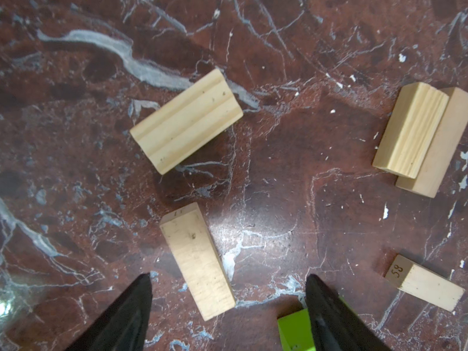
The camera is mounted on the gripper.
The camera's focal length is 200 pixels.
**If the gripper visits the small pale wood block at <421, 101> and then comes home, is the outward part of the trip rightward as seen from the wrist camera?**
Yes

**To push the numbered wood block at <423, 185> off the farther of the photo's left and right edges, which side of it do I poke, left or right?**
Right

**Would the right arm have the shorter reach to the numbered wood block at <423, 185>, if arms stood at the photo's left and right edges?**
Yes

